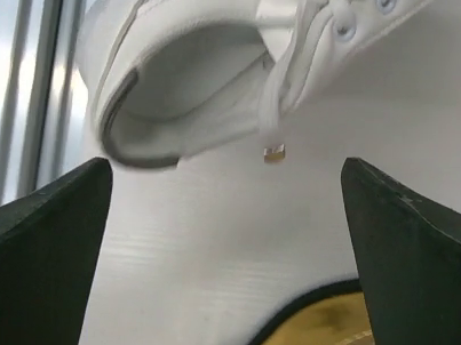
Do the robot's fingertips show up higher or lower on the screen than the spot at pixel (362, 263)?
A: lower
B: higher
B
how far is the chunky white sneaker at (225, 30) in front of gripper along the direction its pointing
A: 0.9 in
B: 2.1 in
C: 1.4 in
B
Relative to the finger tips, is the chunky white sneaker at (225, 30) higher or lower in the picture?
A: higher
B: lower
A
